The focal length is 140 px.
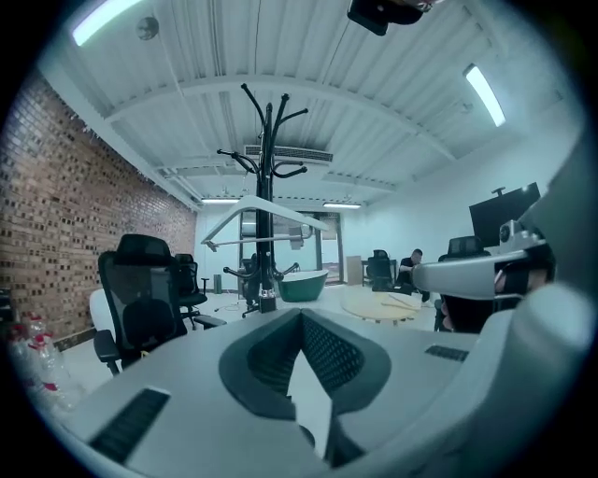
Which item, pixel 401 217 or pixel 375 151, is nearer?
pixel 375 151

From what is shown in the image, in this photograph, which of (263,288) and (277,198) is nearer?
(263,288)

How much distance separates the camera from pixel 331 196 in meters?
5.91

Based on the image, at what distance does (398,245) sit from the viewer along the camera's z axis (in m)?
4.62

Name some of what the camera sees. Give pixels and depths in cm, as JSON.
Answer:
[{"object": "stand", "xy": [269, 187], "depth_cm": 59.8}]

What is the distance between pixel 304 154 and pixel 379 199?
439.7cm

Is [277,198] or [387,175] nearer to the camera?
[387,175]

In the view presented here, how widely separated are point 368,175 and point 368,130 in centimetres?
190.8

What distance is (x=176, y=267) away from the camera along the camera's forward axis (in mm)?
1052

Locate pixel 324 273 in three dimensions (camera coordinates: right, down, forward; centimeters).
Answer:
(88.7, 131.1, 468.8)

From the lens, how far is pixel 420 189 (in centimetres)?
365.3

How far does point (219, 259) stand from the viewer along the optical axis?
5211 mm

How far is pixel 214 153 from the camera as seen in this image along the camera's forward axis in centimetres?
284.1

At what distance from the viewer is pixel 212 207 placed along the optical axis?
5450 millimetres

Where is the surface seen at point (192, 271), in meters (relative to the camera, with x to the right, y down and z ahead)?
(-2.541, 0.883, 2.900)

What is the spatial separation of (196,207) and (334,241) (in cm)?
623.2

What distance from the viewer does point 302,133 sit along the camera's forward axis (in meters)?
2.58

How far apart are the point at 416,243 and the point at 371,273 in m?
2.43
